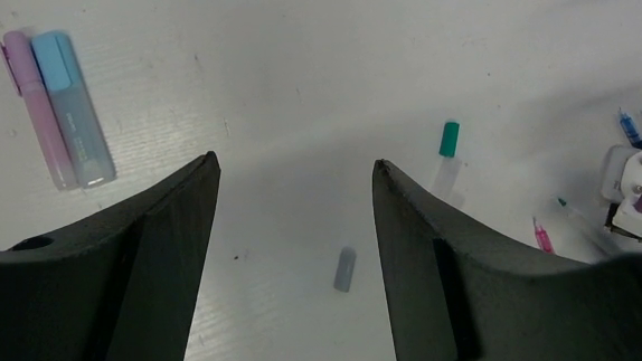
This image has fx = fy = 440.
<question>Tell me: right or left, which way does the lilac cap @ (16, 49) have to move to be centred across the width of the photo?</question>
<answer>right</answer>
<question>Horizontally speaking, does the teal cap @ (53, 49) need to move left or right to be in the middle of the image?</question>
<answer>right</answer>
